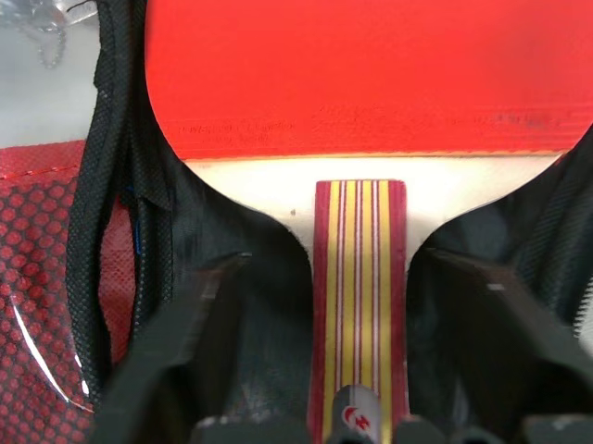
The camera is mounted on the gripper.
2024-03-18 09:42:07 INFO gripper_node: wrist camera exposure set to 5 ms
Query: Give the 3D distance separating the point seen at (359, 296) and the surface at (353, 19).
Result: Approx. 8.3 centimetres
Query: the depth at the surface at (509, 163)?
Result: Approx. 10.0 centimetres
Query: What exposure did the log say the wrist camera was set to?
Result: 5 ms
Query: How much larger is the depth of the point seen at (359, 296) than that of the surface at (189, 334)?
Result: Approx. 2.9 centimetres
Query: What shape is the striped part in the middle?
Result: It is a long, narrow rectangle standing upright.
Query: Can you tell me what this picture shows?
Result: A red and cream paddle with a striped handle, like a table tennis bat, lies on a black surface between dark zipped edges, with blurry black gripper fingers at the bottom and red textured material on the left.
